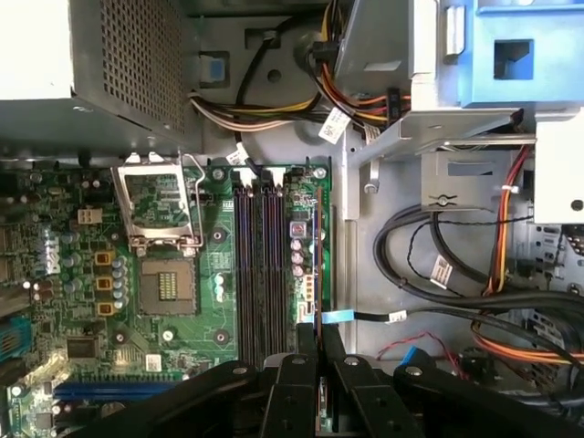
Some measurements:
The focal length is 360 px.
**Depth of the open processor socket located at 163,284 from the viewer?**
26.0cm

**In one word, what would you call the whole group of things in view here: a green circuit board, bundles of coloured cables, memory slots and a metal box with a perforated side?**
Electronics

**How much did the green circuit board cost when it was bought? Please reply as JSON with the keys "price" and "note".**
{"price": null, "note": "The photo doesn't show what the board cost, so I can't tell."}

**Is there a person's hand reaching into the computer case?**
No, there is no person's hand in view.

